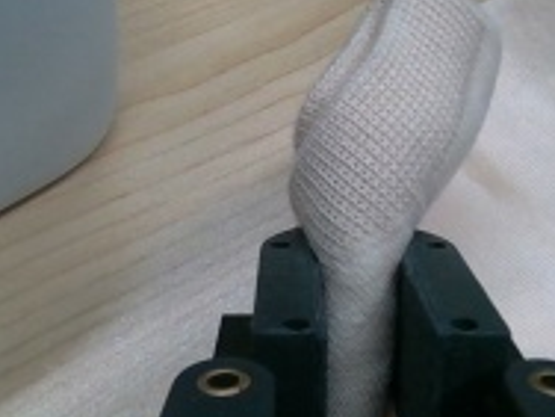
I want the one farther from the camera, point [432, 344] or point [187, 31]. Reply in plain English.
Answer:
Between point [432, 344] and point [187, 31], the object deeper in the scene is point [187, 31].
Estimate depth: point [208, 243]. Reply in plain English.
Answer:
Point [208, 243] sits 0.16 m from the camera.
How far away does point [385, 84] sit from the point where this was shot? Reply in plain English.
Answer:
From the viewpoint of this photo, point [385, 84] is 0.10 m away.
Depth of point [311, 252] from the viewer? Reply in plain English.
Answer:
The z-distance from the camera to point [311, 252] is 0.10 m.
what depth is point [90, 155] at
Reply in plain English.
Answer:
From where the picture was taken, point [90, 155] is about 0.17 m away.
